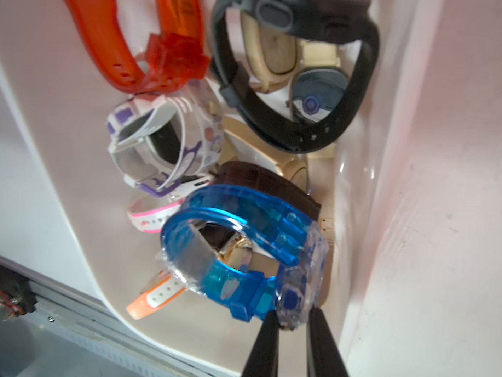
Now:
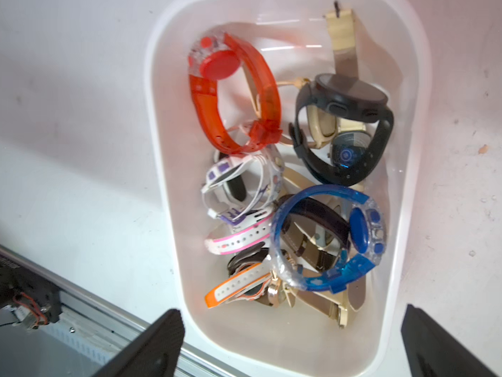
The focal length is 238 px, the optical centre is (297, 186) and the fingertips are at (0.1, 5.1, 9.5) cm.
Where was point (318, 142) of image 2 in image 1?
[265, 83]
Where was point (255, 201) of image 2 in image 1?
[183, 165]
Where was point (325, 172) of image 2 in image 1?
[276, 129]
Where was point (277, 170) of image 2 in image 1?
[209, 120]
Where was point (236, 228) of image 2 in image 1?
[169, 199]
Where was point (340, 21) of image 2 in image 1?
out of view
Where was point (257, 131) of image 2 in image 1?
[157, 54]
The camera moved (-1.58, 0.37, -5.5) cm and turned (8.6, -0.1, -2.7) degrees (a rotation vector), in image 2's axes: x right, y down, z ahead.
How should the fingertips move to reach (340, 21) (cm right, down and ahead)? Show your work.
In image 1: out of view, so can't triangulate
Depth by eye ≈ 13.4 cm
Right of the camera ≈ 2.4 cm
Down from the camera ≈ -8.7 cm
From the fingertips = (right, down, depth) - fingertips = (2.4, -8.7, 13.4) - (0.1, 5.1, 9.5) = (2.3, -13.8, 3.9) cm
Is that point where the fingertips would close? no
